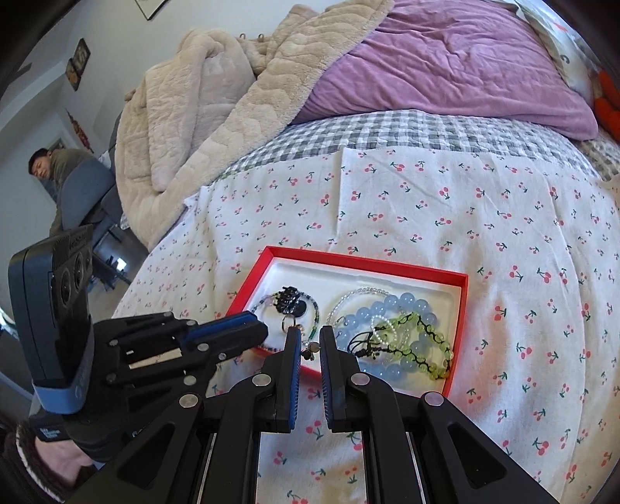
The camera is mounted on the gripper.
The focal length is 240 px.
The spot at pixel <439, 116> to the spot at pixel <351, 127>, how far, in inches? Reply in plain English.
Taking depth into account, the spot at pixel <439, 116> and the spot at pixel <351, 127> are 7.0 inches apart.
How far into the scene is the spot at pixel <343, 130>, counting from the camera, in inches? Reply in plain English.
In camera coordinates, the spot at pixel <343, 130> has a depth of 14.1 inches.
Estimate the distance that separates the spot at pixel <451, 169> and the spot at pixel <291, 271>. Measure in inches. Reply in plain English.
A string stretched from the spot at pixel <451, 169> to the spot at pixel <291, 271> would measure 9.0 inches.
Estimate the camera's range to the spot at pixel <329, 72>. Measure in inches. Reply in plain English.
Measured from the camera, the spot at pixel <329, 72> is 15.5 inches away.
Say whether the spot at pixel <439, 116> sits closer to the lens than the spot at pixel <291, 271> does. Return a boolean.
false
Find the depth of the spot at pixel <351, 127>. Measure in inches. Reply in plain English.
The spot at pixel <351, 127> sits 14.1 inches from the camera.
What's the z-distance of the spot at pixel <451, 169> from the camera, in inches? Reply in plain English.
The spot at pixel <451, 169> lies at roughly 9.4 inches from the camera.
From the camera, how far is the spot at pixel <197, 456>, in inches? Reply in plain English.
The range from the camera to the spot at pixel <197, 456> is 1.9 inches.
